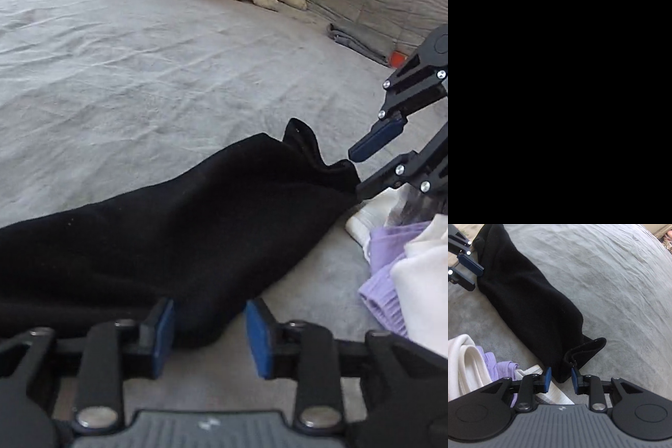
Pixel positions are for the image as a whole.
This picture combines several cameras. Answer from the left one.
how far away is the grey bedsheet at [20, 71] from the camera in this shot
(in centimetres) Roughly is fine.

33 cm

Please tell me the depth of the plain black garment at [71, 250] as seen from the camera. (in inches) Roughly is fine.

7 in

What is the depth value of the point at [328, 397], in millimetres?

68 mm

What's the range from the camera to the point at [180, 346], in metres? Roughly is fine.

0.17 m

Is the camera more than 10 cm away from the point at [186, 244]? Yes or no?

Yes

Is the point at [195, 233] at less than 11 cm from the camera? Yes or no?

No

